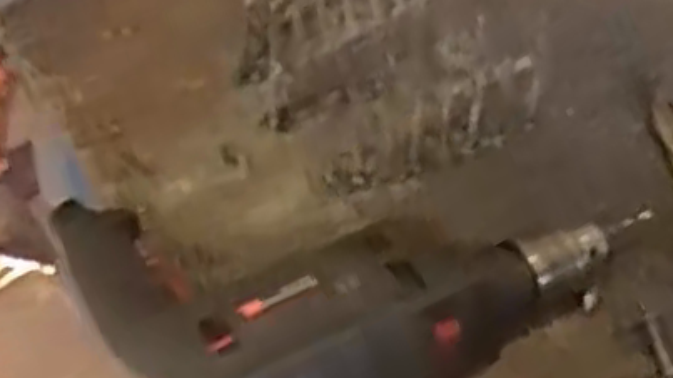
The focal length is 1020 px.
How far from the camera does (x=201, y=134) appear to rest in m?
0.66

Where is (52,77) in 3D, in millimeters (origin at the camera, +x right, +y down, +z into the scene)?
(-188, -73, 681)

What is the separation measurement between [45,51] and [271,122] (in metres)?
0.18

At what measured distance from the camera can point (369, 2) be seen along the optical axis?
0.68 m

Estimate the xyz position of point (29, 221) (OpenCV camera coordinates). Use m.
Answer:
(-0.508, 0.054, 1.688)

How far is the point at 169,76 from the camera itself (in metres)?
0.67

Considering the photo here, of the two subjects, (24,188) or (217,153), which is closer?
(217,153)

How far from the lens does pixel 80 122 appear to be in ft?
2.23

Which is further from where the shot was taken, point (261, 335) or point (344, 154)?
point (344, 154)

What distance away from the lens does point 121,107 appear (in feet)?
2.23

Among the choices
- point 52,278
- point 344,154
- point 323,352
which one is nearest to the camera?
point 323,352

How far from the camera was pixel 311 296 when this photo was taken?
20.12 inches

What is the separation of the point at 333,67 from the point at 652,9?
0.711 feet

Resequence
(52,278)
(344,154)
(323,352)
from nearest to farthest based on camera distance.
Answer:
(323,352) → (344,154) → (52,278)

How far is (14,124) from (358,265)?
1144 millimetres

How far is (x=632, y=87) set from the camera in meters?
0.68

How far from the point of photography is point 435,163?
0.65m

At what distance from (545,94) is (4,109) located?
3.499 ft

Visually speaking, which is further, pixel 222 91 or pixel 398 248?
pixel 222 91

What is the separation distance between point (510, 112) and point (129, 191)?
0.791 feet

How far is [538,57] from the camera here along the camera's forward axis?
64.7 cm

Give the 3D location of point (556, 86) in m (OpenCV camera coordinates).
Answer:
(0.140, -0.065, 0.656)

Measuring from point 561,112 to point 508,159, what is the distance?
4.9cm
